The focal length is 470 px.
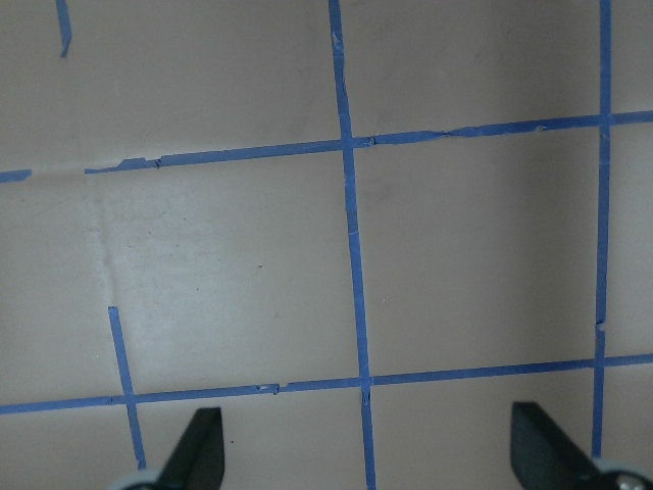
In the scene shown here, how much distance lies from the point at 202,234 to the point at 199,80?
5.67 inches

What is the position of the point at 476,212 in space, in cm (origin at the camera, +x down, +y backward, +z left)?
(-3.1, -45.6, -14.3)

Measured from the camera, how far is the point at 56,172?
45.4cm

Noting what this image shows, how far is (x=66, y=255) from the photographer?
1.542 ft

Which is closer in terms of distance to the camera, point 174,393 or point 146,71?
point 146,71

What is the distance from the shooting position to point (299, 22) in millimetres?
426

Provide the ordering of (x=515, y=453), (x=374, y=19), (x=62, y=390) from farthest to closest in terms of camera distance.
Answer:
1. (x=62, y=390)
2. (x=374, y=19)
3. (x=515, y=453)

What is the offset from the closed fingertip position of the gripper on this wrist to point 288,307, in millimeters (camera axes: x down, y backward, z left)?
(5, -317, 52)

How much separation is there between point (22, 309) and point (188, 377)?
0.180 metres

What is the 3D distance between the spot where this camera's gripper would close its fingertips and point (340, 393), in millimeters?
348

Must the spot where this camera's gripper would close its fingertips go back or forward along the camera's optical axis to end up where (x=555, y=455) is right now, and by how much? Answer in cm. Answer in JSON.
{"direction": "back", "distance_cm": 4.4}

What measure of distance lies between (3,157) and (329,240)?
322mm

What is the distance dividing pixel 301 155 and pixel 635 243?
0.334m

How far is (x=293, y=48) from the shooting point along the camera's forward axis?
0.430 m

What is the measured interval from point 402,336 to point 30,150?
40.4 cm

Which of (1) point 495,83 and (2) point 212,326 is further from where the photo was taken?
(2) point 212,326

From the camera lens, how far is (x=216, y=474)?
13.6cm

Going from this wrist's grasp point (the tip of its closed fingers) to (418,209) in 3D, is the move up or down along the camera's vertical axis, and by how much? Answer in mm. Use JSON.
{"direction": "up", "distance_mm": 92}

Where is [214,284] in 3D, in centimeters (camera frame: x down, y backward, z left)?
(3.9, -47.4, 11.4)

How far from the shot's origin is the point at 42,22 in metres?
0.428

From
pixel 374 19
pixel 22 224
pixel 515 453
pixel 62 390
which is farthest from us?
pixel 62 390

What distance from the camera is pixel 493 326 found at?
47.8cm

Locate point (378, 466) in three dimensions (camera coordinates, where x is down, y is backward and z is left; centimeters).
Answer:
(23.8, -51.0, -5.3)

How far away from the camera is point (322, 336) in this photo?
48.3 cm

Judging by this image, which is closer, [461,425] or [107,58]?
[107,58]

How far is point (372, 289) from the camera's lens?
47.2cm

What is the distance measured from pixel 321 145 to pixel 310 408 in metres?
0.271
